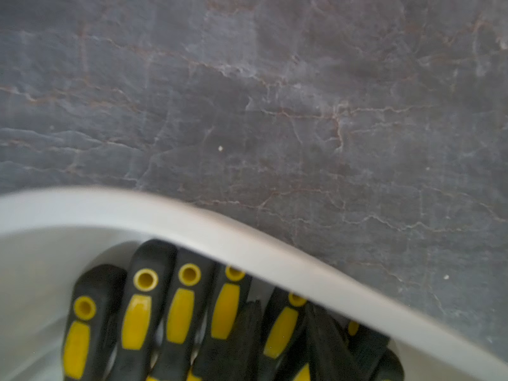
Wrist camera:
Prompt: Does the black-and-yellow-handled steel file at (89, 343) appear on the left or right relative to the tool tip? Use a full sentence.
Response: In the photo, the black-and-yellow-handled steel file at (89, 343) is found to the left of the gripper.

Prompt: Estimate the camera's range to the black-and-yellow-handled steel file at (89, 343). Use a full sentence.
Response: Relative to the camera, the black-and-yellow-handled steel file at (89, 343) sits at a depth of 7.9 centimeters.

